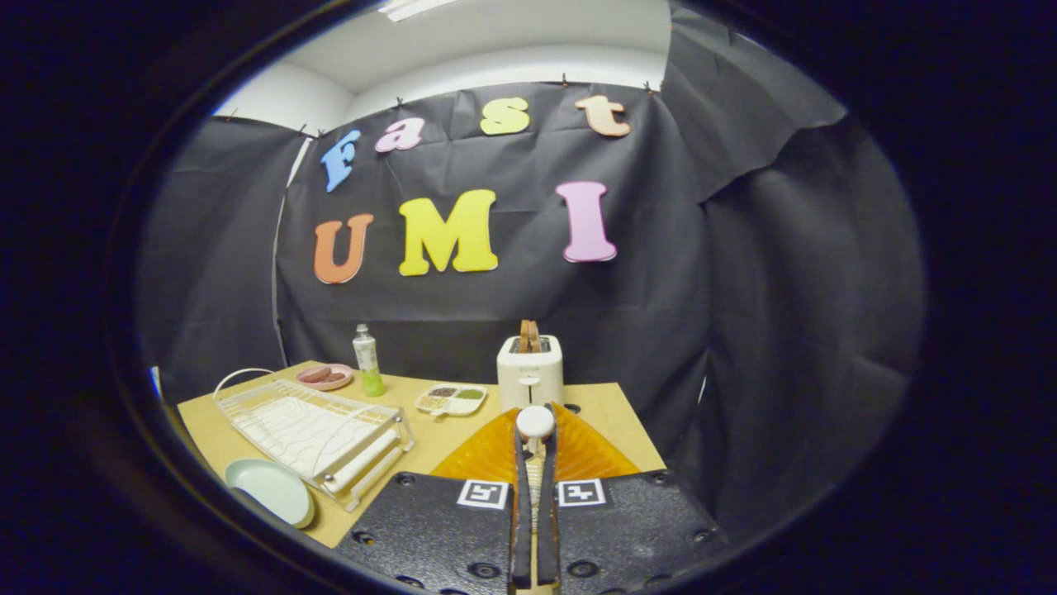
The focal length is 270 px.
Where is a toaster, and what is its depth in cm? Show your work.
Location: (526, 370)
Edge pixels: (497, 374), (562, 369)
Size in the image = √((562 − 497)² + (374 − 369)²) = 65 px
True size ≈ 11.6 cm
Depth = focal length × true size ÷ size in the image = 270 × 11.6 ÷ 65 = 48.2 cm
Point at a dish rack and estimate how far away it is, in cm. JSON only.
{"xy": [335, 422], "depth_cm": 37.1}
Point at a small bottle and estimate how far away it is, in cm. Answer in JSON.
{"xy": [365, 341], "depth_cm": 56.9}
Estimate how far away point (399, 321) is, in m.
0.801
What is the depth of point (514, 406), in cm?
45.4
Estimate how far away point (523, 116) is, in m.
0.755
